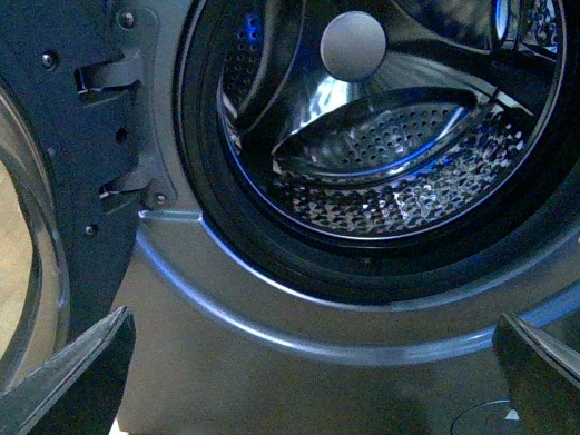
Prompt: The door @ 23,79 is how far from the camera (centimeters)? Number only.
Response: 25

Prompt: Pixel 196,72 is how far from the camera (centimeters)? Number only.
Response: 35

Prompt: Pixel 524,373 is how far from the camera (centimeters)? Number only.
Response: 9

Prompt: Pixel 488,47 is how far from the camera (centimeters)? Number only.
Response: 63

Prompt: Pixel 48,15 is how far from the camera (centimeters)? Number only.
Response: 26

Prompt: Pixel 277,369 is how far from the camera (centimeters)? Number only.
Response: 53

